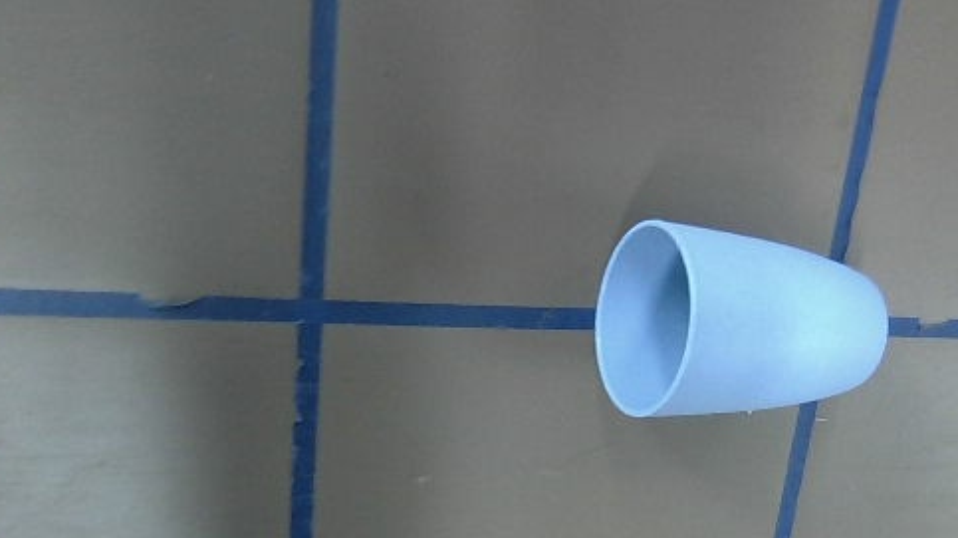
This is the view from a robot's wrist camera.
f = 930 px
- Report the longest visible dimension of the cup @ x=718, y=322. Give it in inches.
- 4.8 inches
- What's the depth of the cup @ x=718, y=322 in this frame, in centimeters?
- 34.2 centimeters
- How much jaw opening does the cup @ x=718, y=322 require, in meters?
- 0.068 meters
